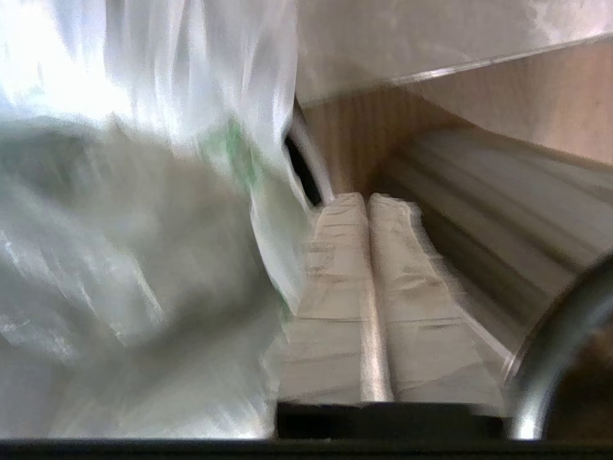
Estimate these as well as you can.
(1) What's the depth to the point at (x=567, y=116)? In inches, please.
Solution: 19.0 in.
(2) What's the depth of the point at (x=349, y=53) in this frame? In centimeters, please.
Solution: About 43.3 cm from the camera.
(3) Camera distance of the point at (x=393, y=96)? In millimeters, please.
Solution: 449 mm or so.
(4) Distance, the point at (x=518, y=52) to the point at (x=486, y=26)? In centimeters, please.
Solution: I'd say 5.0 cm.
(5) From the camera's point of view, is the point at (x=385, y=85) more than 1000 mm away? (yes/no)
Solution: No.
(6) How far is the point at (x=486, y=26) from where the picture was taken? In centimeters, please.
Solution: Estimated at 43.9 cm.
